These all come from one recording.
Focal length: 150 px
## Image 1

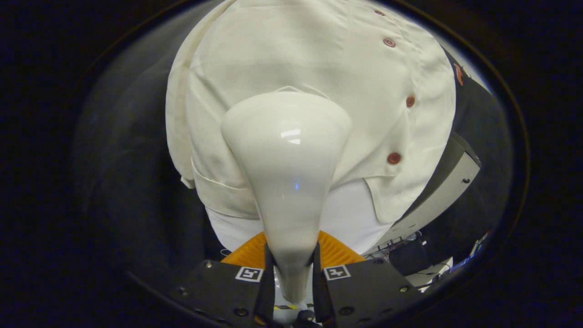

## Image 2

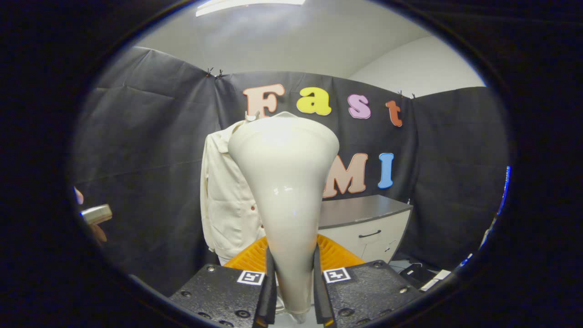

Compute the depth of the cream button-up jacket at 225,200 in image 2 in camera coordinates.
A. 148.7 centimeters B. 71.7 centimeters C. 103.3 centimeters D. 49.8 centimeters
D.
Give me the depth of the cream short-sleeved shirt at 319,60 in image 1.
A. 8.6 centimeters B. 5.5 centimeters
A.
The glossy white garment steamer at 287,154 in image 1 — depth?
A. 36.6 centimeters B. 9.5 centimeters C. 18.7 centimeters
B.
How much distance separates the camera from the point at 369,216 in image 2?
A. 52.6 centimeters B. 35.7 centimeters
A.
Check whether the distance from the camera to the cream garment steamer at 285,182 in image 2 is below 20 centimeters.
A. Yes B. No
A.
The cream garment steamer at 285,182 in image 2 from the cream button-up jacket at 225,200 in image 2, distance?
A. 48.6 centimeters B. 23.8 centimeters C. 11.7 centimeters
A.
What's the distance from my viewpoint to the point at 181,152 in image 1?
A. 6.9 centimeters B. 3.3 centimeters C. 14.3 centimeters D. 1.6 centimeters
C.
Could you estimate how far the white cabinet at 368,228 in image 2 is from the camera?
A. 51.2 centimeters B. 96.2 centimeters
A.
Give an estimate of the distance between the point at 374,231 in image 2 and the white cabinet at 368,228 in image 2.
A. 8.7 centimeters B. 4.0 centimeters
B.
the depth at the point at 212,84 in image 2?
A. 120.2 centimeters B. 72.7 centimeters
B.
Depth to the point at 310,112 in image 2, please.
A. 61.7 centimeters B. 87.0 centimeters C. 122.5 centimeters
B.
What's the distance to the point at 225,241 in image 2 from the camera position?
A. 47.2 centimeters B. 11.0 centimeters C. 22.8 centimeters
A.
